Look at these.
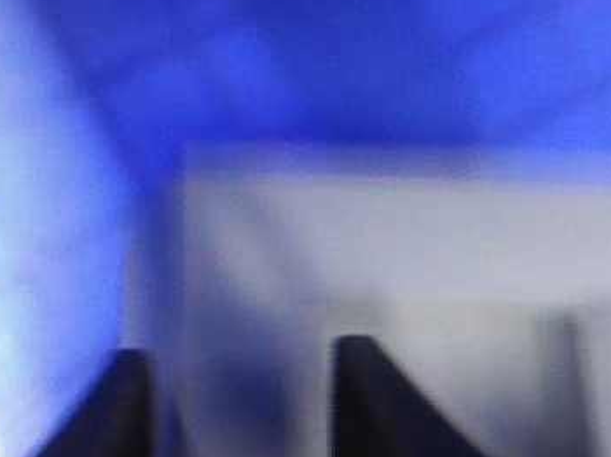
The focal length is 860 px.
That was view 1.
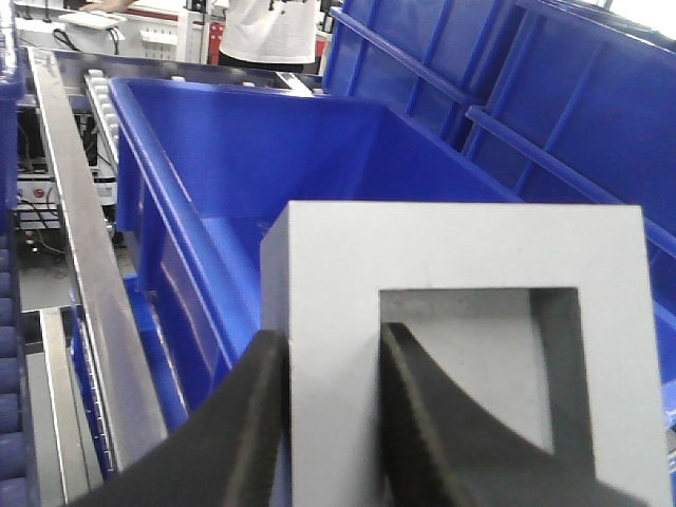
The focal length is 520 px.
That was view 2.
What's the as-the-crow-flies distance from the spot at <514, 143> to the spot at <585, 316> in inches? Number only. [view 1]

3.7

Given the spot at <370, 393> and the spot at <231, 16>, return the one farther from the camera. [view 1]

spot at <231, 16>

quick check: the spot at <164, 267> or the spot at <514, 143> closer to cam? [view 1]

spot at <164, 267>

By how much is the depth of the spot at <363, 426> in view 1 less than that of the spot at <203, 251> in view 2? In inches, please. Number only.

8.3

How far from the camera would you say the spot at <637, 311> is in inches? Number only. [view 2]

5.2

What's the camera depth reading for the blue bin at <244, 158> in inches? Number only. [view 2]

24.5

